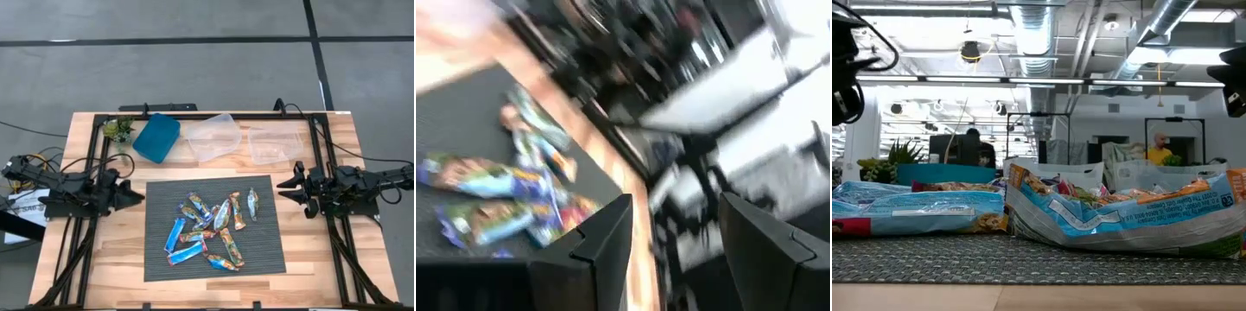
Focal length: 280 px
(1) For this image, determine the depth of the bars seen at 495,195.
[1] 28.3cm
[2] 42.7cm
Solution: 1
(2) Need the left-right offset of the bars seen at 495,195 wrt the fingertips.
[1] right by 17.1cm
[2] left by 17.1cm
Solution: 2
